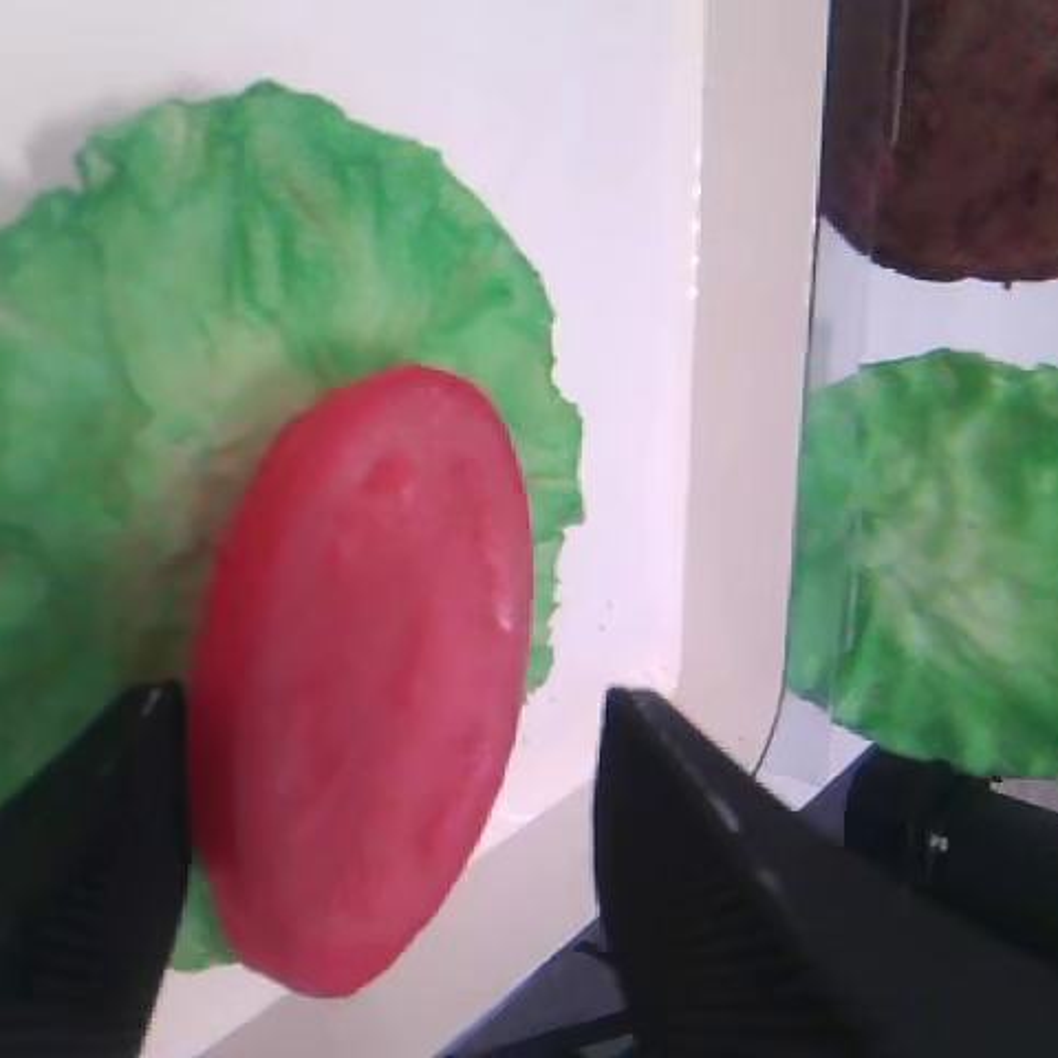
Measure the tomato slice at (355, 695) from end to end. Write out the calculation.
Physical size ≈ 7.8 cm
Opposite edges: (330, 996), (384, 370)
Size in pixels = √((384 - 330)² + (996 - 370)²) = 628 px
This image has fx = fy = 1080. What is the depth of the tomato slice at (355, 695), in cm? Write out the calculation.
Distance = focal length · physical size / size in pixels = 1080 · 7.8 / 628 = 13.4 cm
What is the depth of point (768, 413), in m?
0.254
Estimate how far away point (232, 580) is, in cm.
11.8
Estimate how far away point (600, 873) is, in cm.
11.8
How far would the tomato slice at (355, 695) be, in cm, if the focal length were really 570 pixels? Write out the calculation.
Distance = focal length · physical size / size in pixels = 570 · 7.8 / 628 = 7.1 cm
